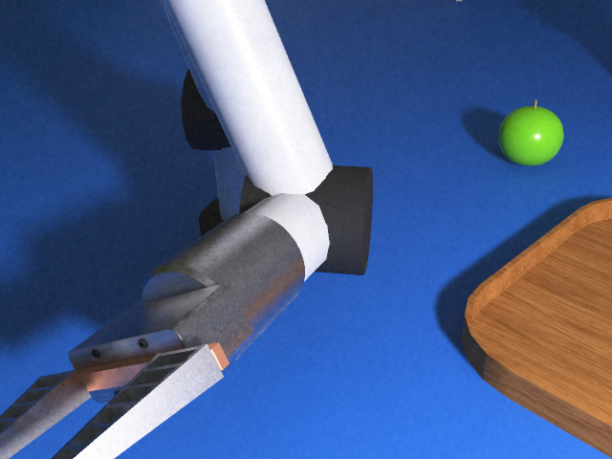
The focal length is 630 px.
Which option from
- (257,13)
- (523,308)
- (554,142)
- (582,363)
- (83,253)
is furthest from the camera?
(554,142)

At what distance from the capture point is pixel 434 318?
0.518 meters

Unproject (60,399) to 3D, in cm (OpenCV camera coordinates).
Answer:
(-11.5, 8.0, 29.7)

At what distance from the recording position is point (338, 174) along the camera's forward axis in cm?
42.5

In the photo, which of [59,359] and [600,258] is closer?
[59,359]

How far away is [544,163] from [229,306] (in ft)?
1.818

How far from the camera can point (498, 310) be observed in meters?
0.520

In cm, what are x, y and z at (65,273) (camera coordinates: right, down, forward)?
(-22.4, 4.1, 59.0)

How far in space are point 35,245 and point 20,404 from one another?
372 mm

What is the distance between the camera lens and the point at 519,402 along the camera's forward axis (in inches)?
17.13

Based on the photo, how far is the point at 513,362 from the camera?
46.7 centimetres

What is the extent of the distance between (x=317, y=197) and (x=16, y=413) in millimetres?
214

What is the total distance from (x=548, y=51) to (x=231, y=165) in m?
0.836

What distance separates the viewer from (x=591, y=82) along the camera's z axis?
100.4cm

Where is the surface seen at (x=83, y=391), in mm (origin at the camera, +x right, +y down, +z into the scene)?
(-108, 79, 308)

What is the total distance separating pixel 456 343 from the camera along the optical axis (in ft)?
1.612

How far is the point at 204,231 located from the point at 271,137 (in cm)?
20.9

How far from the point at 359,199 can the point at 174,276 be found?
14.1 centimetres

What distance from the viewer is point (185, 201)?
27.76 inches

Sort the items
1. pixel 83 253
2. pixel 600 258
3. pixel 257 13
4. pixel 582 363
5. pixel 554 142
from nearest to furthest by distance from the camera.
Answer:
1. pixel 257 13
2. pixel 582 363
3. pixel 600 258
4. pixel 83 253
5. pixel 554 142

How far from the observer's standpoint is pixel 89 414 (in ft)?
1.446

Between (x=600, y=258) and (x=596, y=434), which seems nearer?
(x=596, y=434)
